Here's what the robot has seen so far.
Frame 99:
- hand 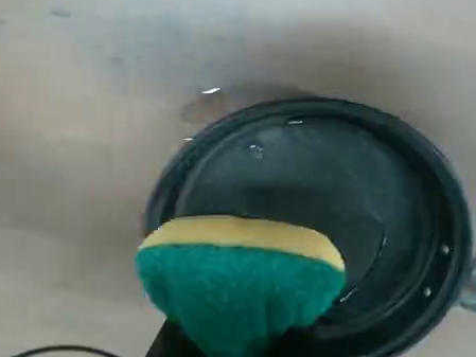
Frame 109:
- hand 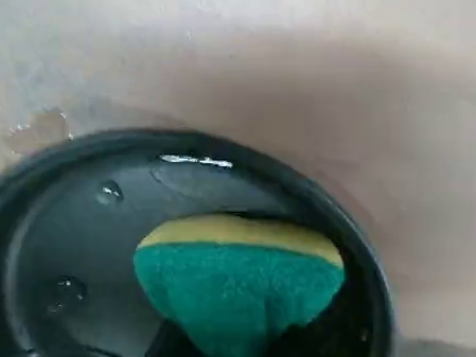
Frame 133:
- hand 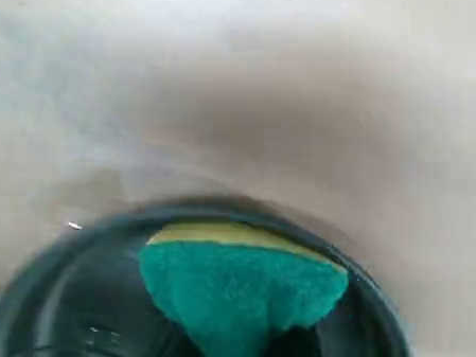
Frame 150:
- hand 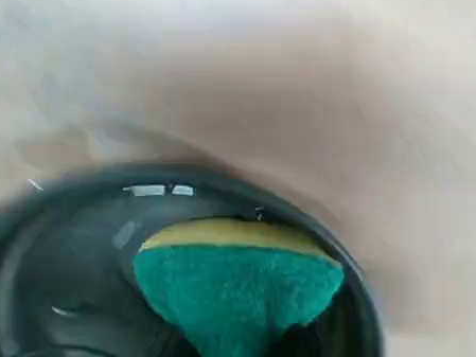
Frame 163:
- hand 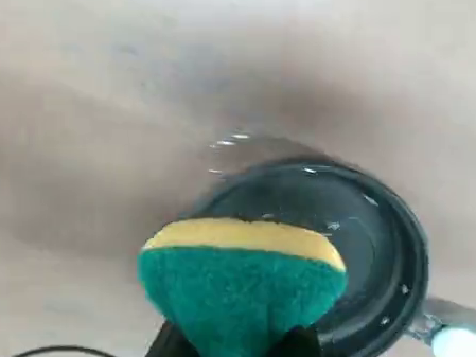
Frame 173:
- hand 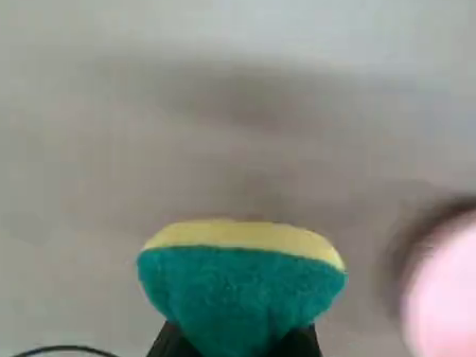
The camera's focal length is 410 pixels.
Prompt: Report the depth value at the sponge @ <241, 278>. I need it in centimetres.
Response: 11.9

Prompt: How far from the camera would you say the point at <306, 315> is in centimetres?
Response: 12.2

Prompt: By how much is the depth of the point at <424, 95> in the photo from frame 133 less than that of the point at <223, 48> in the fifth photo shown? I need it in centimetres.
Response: 8.8

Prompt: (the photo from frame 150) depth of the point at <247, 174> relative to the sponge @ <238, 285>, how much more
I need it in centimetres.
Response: 3.0

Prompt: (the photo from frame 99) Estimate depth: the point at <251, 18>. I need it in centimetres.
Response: 19.2

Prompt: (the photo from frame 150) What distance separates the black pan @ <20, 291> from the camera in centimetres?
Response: 16.6

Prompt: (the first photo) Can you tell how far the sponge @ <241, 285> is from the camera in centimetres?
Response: 12.1

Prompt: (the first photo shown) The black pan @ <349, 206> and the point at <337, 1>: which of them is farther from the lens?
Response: black pan @ <349, 206>

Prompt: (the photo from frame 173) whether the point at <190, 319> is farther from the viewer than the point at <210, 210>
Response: Nope

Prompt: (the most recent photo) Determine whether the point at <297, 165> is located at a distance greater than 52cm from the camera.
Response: Nope

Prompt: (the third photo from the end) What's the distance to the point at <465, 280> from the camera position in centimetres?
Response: 16.2

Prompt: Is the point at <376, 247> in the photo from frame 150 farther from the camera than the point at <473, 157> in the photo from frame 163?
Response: Nope

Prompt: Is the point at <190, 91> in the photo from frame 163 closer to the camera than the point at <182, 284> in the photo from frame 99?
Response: Nope

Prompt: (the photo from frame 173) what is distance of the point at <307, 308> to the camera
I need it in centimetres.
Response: 12.2

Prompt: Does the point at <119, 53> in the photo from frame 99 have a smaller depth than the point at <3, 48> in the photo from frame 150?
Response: Nope

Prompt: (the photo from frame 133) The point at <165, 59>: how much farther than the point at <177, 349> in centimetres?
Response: 2.5

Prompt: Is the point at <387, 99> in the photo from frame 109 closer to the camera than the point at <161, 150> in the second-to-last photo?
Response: Yep

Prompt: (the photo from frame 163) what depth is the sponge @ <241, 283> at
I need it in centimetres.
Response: 11.9

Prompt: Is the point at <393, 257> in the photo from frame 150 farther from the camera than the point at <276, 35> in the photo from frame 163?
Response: Nope

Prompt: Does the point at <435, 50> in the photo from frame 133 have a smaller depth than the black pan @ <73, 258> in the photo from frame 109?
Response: Yep

